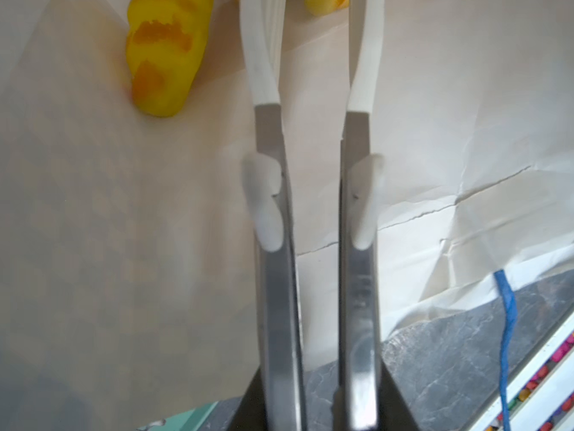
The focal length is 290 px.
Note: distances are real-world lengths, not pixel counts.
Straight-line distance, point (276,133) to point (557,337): 11.1 in.
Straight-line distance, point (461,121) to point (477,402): 8.8 in.
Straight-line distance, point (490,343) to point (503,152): 6.6 in.
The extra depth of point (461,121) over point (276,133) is 2.8 in.
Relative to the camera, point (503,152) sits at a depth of 5.2 in.
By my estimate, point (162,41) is 7.9 in from the camera.
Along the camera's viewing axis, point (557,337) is 8.4 in out.
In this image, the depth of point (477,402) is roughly 9.1 in.
